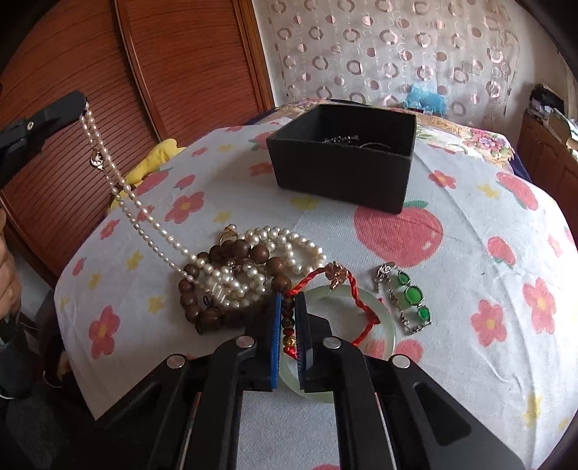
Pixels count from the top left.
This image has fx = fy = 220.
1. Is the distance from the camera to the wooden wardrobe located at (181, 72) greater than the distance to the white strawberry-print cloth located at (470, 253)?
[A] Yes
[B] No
[A] Yes
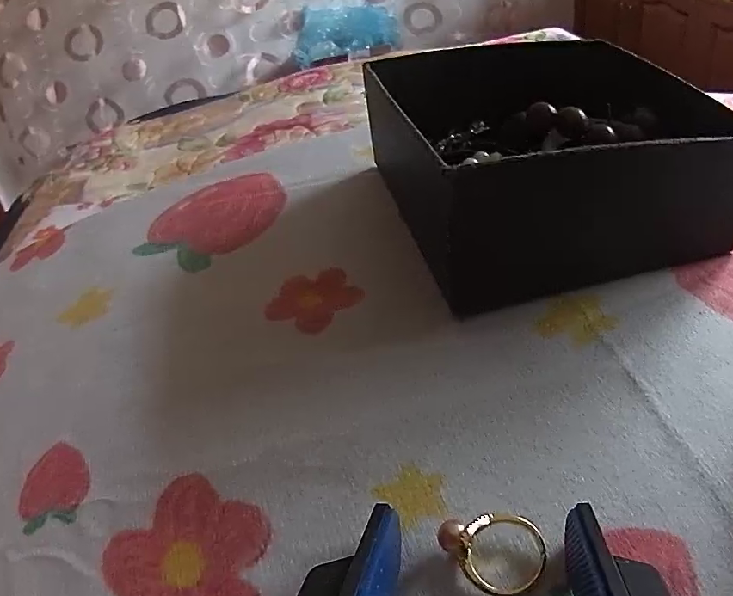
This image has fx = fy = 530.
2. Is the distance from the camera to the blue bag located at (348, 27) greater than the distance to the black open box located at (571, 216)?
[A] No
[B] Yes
[B] Yes
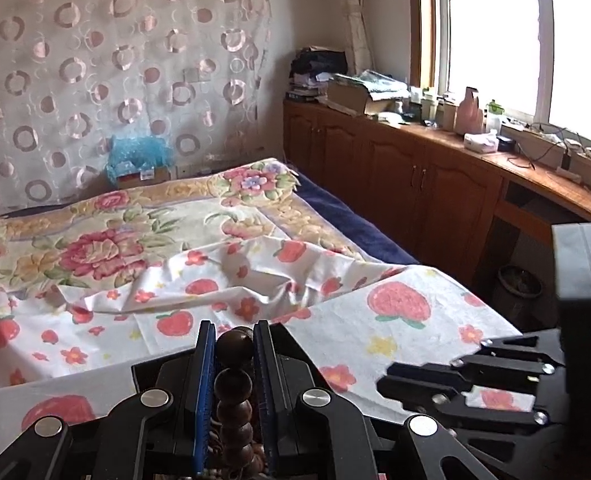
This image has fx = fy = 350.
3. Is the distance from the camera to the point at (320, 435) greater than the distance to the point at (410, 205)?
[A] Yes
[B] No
[B] No
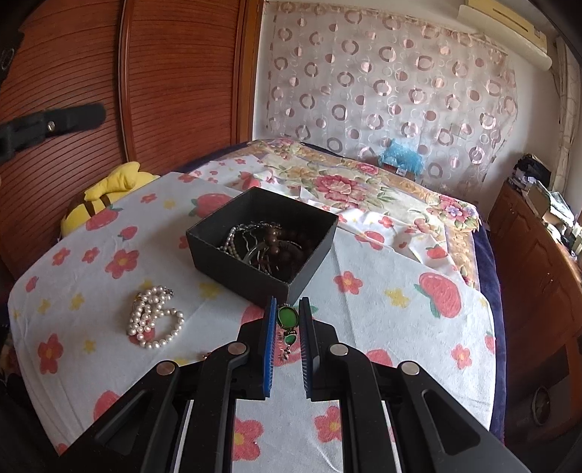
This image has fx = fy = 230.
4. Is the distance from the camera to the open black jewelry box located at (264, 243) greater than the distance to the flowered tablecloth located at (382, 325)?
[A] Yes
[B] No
[A] Yes
